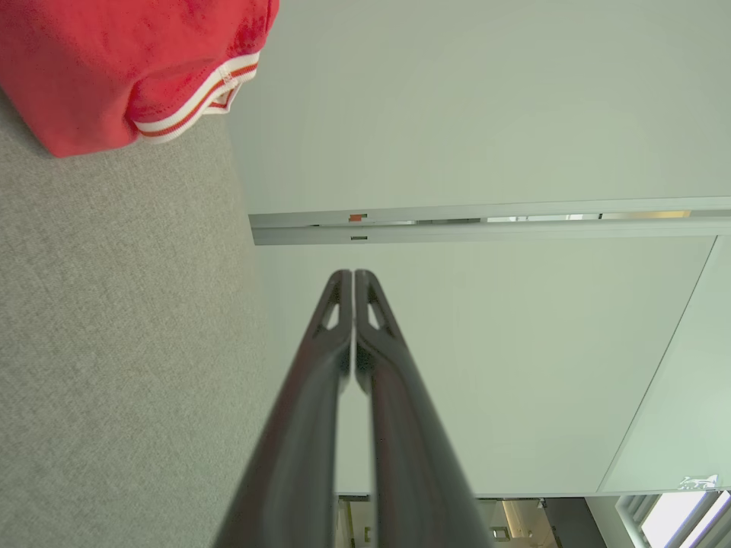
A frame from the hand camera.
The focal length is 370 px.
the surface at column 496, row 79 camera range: 63 cm
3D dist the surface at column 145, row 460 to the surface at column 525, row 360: 89 cm
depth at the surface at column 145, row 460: 22 cm
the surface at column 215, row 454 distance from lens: 31 cm
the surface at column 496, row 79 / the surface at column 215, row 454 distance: 67 cm
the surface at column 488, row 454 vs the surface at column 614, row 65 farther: the surface at column 488, row 454
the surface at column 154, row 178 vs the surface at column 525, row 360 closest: the surface at column 154, row 178
